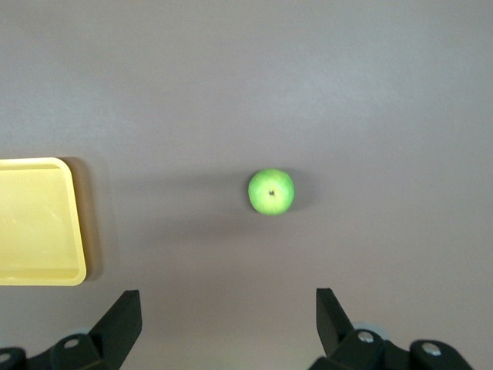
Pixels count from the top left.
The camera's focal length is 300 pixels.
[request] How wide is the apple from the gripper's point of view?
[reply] Around 7.7cm
